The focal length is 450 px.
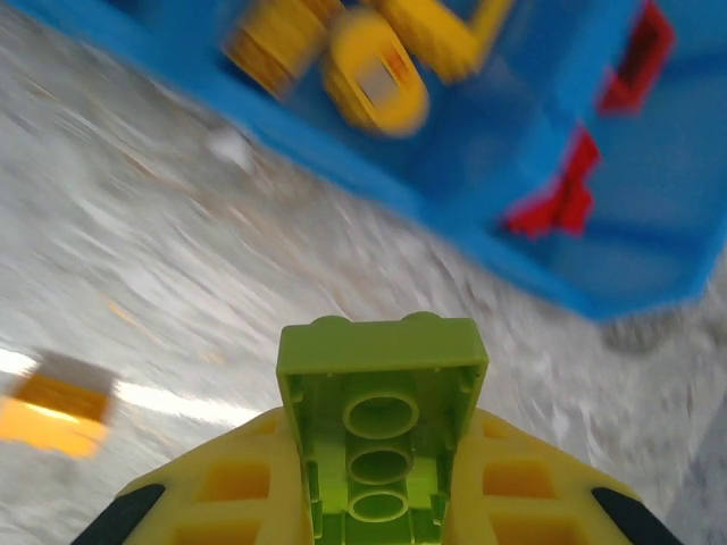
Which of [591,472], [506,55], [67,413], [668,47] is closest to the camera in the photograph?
[591,472]

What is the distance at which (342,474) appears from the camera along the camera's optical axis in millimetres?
72

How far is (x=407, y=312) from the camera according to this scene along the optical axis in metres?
0.322

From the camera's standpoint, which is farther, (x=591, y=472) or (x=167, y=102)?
(x=167, y=102)

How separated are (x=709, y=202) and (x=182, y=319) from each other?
0.329 metres

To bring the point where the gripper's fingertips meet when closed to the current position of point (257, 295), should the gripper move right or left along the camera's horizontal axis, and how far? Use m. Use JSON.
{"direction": "left", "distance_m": 0.071}

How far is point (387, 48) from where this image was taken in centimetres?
24.2

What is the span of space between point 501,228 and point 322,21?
0.600ft

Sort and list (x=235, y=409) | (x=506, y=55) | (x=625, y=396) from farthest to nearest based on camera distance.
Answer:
(x=625, y=396) → (x=235, y=409) → (x=506, y=55)

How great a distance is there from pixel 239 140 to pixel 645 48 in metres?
0.293

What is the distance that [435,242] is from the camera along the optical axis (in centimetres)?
31.9

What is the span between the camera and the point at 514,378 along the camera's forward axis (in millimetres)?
374

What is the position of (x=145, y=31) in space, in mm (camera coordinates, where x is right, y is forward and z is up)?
(-89, 175, 96)

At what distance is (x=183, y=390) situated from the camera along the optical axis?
0.273 meters

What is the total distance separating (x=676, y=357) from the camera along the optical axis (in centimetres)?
45.2

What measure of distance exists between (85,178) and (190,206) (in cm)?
5.3

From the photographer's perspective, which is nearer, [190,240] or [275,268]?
[190,240]

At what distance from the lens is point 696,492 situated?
0.538 metres

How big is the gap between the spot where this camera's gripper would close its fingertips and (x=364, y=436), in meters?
0.021

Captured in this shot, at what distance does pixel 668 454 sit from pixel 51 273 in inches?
23.17

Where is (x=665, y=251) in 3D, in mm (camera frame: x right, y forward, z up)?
(189, 281, 14)

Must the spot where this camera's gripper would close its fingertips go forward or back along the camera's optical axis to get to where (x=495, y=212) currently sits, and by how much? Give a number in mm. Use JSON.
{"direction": "forward", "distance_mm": 135}

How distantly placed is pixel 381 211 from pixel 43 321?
0.205 metres

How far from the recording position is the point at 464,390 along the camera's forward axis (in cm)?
7.0

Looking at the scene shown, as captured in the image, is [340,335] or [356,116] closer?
[340,335]

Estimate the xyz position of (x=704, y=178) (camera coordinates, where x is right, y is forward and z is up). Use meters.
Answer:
(0.213, 0.279, 0.060)

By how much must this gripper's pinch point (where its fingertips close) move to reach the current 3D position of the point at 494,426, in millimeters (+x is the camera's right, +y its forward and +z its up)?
(21, -16, 8)
